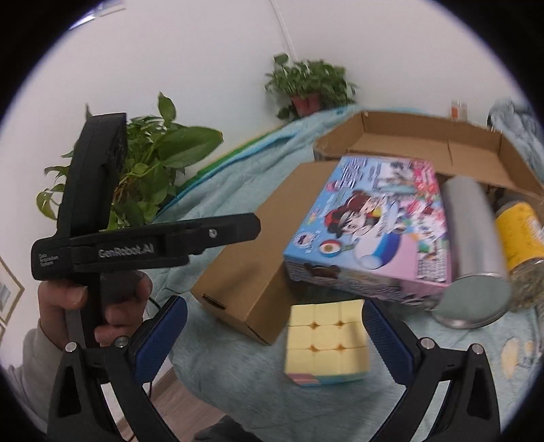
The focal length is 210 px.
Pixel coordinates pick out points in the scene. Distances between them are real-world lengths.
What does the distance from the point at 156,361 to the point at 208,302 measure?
0.116 m

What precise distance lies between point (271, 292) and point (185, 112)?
2.531ft

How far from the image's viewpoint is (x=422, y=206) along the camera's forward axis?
15.4cm

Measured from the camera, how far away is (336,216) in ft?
0.585

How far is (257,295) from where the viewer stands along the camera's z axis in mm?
162

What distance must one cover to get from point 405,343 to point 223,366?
0.169 metres

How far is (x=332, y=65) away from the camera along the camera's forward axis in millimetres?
784

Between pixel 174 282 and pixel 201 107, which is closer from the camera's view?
pixel 174 282

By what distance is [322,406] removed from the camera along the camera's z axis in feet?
0.401

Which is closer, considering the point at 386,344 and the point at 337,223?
the point at 386,344

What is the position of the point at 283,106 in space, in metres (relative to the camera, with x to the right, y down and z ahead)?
(0.048, -0.693, 0.979)

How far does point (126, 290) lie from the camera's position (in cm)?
11.3

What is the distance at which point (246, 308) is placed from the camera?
6.18 inches

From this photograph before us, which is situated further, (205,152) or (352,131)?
(352,131)

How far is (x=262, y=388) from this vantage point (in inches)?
5.78

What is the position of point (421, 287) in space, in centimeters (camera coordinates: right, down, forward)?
(10.0, 3.7, 11.3)

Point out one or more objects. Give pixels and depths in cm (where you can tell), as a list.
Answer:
- cartoon box [370, 228]: 15.7 cm
- blanket [217, 367]: 16.7 cm
- pastel cube [324, 343]: 12.3 cm
- silver can [473, 244]
- closed brown box [253, 254]: 20.0 cm

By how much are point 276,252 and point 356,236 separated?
2.88 inches
